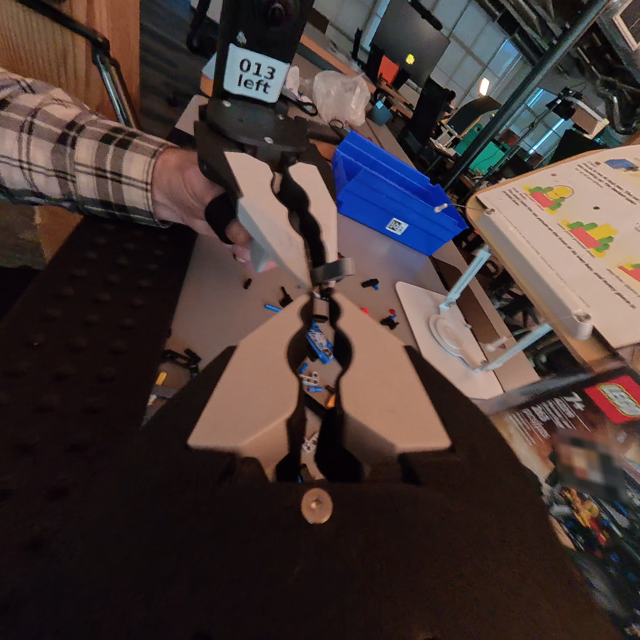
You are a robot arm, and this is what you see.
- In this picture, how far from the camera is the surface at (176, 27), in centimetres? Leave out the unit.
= 319.8
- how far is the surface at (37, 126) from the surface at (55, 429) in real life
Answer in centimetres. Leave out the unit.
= 24.7
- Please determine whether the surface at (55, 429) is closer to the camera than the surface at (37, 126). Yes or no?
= yes
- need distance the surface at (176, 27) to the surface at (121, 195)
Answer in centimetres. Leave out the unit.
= 473.4
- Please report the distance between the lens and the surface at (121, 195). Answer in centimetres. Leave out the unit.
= 24.8
